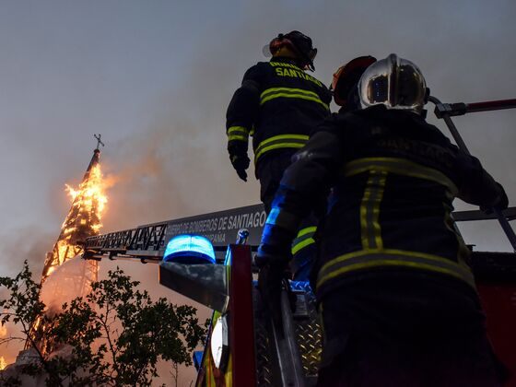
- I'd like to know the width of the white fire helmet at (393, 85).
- 0.26 m
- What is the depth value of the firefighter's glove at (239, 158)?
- 2.78 m
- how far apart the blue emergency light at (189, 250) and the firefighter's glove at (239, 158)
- 1.00 m
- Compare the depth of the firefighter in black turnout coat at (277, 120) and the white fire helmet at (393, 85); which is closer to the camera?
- The white fire helmet
